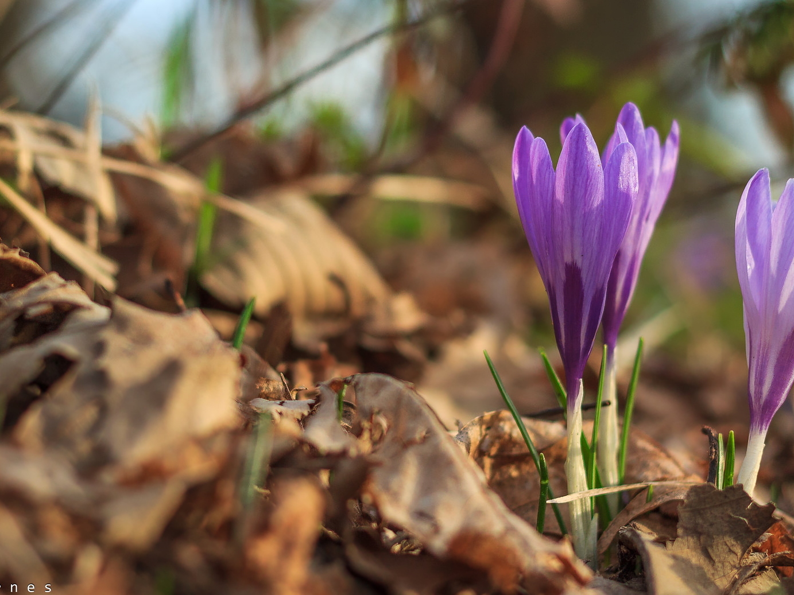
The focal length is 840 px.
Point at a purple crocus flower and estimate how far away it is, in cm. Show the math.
Position in the image: (575, 263)
Endpoints: (575, 126), (592, 563)
Apparent size = sqrt((592 - 575)**2 + (563 - 126)**2) = 437 px
Actual size ~ 9.8 cm
Depth = focal length * actual size / apparent size = 840 * 9.8 / 437 = 18.8 cm
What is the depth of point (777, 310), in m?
0.185
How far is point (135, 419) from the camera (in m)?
0.140
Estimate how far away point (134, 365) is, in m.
0.151
